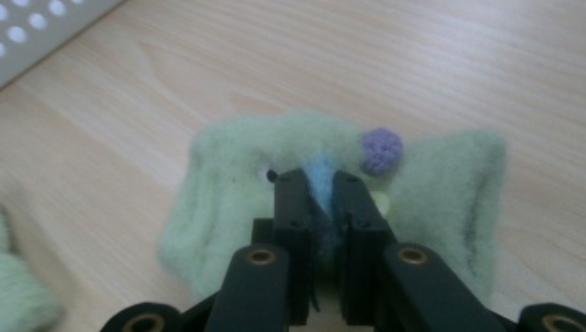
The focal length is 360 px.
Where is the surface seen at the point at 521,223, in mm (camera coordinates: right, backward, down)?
(96, -151, 24)

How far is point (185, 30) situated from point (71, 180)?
0.402ft

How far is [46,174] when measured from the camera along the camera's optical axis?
0.605 feet

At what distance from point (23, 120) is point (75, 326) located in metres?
0.135

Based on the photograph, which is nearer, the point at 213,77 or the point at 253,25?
the point at 213,77

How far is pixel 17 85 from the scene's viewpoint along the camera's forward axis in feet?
0.732

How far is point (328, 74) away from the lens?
206 millimetres

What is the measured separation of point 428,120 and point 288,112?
0.073 m

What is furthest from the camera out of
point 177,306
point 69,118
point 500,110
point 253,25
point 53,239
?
point 253,25

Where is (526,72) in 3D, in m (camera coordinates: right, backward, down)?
(0.127, -0.197, -0.050)

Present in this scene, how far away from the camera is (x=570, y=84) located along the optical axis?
7.50 inches

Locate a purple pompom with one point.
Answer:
(382, 149)

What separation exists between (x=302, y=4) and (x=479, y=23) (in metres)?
0.111

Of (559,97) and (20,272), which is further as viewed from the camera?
(559,97)

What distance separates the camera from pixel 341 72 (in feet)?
0.677

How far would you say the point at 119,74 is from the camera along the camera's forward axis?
0.725ft

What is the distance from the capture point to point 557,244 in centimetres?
14.5

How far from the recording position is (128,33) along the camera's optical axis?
242 millimetres
